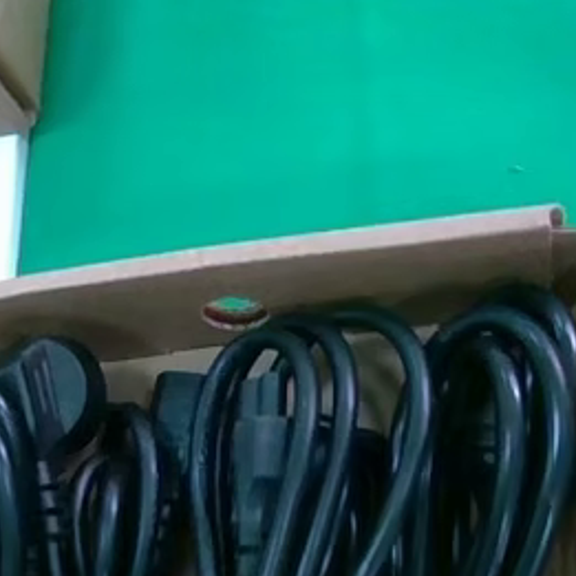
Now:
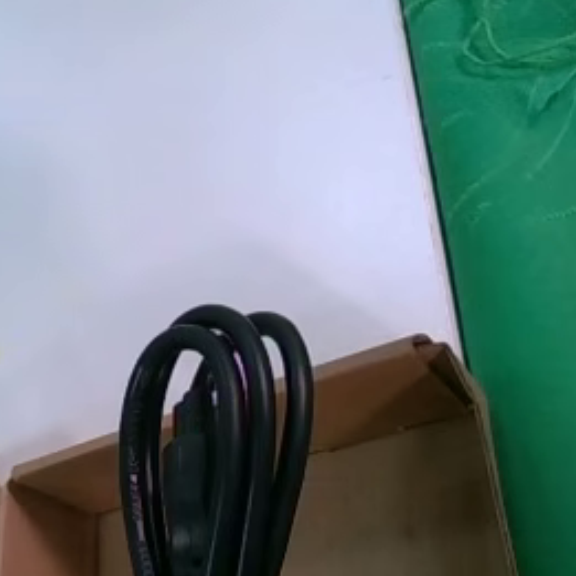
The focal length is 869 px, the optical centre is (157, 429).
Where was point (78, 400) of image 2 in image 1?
out of view
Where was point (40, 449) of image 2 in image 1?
out of view
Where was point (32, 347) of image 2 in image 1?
out of view
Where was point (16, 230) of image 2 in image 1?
out of view
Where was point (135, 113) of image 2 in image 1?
out of view
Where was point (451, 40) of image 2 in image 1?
out of view
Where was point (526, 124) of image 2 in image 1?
out of view
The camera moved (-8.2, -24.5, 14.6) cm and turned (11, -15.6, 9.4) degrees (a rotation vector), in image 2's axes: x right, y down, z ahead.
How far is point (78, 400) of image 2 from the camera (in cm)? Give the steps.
Match in image 1: out of view, so can't triangulate
Depth ~ 39.4 cm
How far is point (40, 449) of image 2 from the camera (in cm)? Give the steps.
Match in image 1: out of view, so can't triangulate
Depth ~ 39.7 cm
